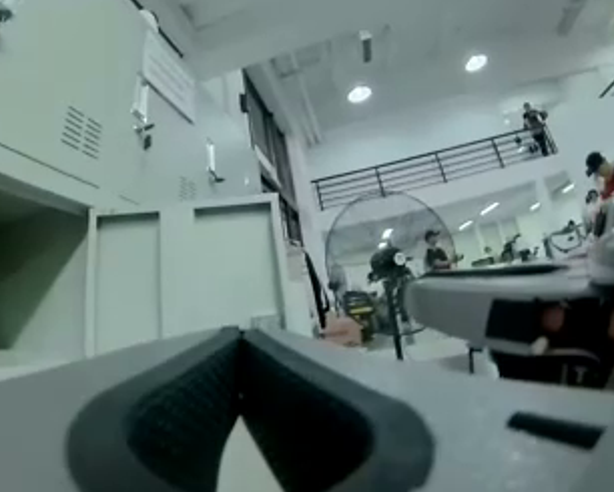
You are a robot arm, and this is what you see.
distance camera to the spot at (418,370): 9 cm
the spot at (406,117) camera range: 596 cm
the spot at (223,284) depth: 36 cm
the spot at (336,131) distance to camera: 620 cm
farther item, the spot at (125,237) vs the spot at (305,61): The spot at (305,61)
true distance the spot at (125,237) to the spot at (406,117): 663 cm
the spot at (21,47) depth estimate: 21 cm
